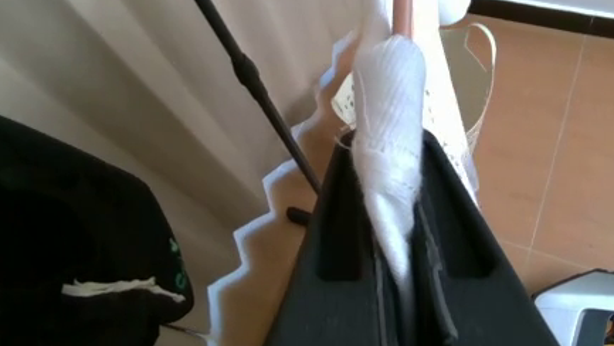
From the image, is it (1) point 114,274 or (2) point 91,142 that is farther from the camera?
(2) point 91,142

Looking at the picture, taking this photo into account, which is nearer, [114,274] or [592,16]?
[114,274]

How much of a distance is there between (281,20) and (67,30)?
1.995 feet

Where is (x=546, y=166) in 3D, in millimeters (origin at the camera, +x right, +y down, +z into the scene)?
(725, -18, 1311)

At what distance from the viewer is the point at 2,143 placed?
0.477 meters

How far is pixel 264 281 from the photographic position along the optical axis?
1403mm

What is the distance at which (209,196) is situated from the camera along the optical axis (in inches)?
49.24

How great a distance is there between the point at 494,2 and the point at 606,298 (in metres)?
1.118

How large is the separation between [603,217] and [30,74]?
135.7cm

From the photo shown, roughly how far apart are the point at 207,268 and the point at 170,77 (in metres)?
0.578

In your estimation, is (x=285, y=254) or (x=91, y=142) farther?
(x=285, y=254)

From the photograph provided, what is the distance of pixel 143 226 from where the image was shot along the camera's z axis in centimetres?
64.6

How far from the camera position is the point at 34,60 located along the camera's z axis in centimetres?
73.8

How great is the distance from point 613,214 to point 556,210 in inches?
5.78

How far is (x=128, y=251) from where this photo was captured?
1.911ft

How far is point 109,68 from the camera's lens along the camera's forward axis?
2.821 feet

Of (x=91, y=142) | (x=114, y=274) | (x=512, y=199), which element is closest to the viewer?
(x=114, y=274)

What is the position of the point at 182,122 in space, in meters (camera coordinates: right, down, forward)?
(-0.277, -0.114, 1.071)

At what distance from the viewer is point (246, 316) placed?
1.369m

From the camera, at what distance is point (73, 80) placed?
807 millimetres

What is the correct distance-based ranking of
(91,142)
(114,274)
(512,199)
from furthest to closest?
(512,199) → (91,142) → (114,274)

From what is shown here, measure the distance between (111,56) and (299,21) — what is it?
63.8 cm

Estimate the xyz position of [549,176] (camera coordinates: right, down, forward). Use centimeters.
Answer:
(72.4, 1.2, 129.4)
